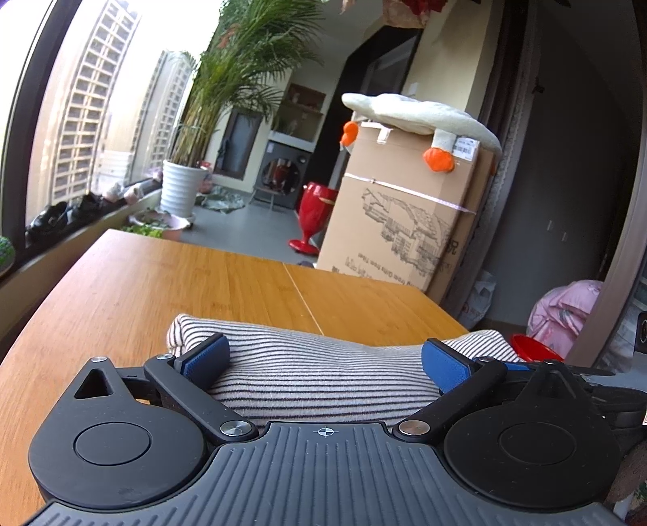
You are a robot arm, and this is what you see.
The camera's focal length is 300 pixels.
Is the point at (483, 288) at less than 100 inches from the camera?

Yes

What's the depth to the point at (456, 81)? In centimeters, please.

114.8 centimeters

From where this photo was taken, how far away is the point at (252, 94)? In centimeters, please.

210.0 centimeters

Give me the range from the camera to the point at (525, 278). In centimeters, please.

199.3 centimeters

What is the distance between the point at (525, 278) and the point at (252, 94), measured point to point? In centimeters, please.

261.6 centimeters

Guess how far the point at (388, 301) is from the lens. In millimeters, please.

450 millimeters

